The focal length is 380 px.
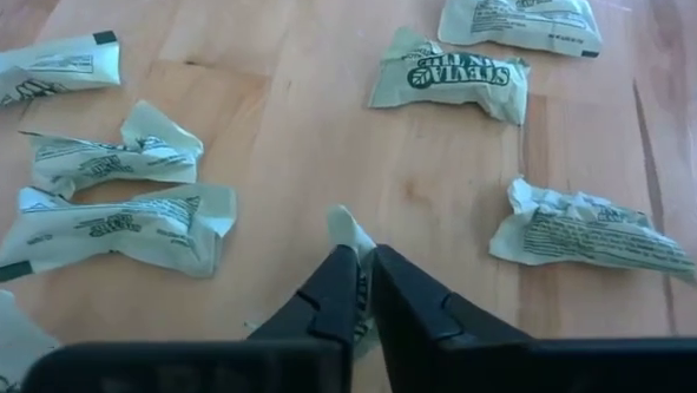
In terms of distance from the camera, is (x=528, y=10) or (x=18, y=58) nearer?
(x=18, y=58)

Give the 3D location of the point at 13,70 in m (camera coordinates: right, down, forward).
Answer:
(-0.107, -0.040, 0.118)

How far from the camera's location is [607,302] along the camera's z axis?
0.11 meters

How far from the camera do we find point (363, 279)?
0.347 feet

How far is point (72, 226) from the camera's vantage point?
0.10 meters

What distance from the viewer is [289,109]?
131 millimetres

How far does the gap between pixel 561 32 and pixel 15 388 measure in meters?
0.20

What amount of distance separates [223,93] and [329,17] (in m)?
0.05

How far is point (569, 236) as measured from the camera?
0.364 ft

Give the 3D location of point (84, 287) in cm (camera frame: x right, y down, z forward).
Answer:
(-7.3, 2.5, 10.3)

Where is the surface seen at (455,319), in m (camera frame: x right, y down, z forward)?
(0.018, 0.021, 0.067)

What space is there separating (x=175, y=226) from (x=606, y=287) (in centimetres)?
12.5

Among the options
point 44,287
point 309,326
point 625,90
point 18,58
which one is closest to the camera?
point 309,326

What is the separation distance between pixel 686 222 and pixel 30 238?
18.9cm

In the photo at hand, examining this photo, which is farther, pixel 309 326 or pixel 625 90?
pixel 625 90

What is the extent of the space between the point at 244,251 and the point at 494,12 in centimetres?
12.4

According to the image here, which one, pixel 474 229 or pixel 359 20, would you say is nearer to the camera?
pixel 474 229

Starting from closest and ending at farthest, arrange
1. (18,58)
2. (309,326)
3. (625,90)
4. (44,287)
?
(309,326)
(44,287)
(18,58)
(625,90)

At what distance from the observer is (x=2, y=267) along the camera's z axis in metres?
0.09

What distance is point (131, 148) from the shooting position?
109mm

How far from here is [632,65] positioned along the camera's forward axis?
0.490 ft

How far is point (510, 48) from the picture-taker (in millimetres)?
148
